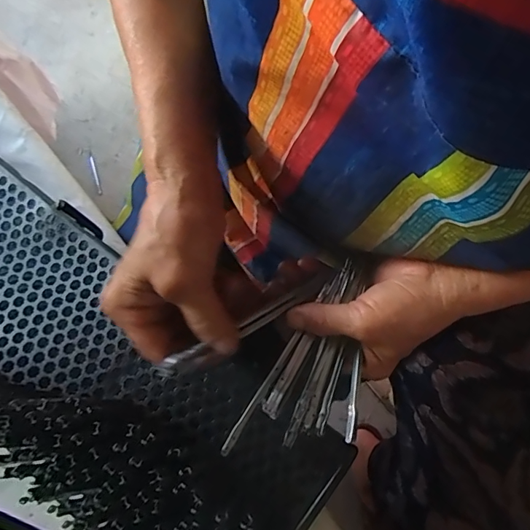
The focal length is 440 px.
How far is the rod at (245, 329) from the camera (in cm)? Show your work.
Edges: (159, 374), (326, 281)
Actual span: about 12.8 cm
Span in pixels = sqrt((326 - 159)^2 + (374 - 281)^2) = 191 px
Depth = focal length * actual span / span in pixels = 440 * 12.8 / 191 = 29.5 cm
